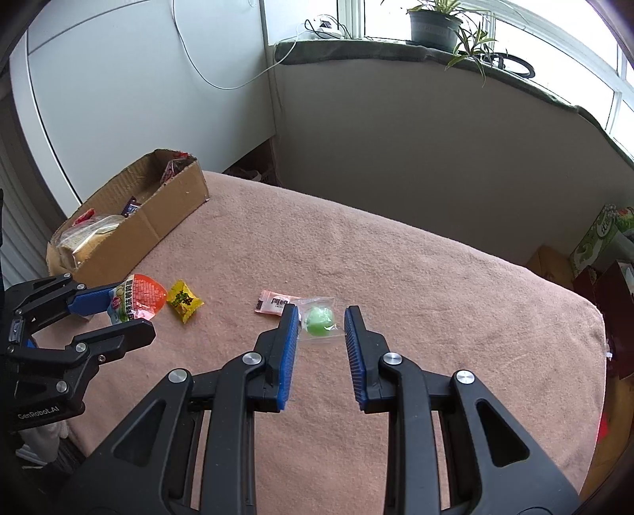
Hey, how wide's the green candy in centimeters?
1.4cm.
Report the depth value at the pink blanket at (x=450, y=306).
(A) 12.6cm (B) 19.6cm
(B) 19.6cm
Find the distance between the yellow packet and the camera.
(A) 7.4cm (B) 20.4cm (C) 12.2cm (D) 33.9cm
(B) 20.4cm
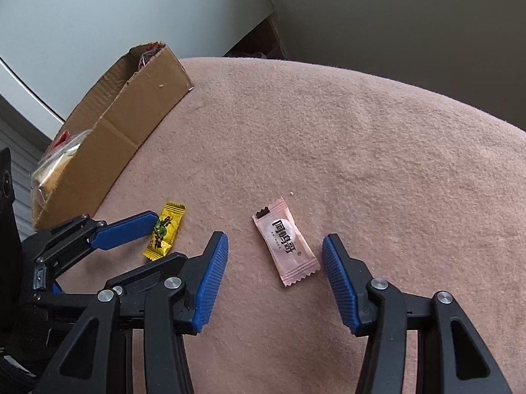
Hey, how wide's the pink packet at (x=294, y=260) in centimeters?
2.0cm.
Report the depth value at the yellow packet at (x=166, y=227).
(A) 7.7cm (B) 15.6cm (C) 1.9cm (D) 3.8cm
(B) 15.6cm
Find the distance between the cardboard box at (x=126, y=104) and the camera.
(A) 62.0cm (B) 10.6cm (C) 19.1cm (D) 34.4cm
(C) 19.1cm
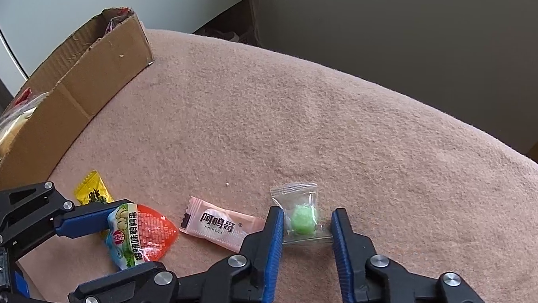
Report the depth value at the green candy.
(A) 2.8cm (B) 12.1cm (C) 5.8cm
(B) 12.1cm
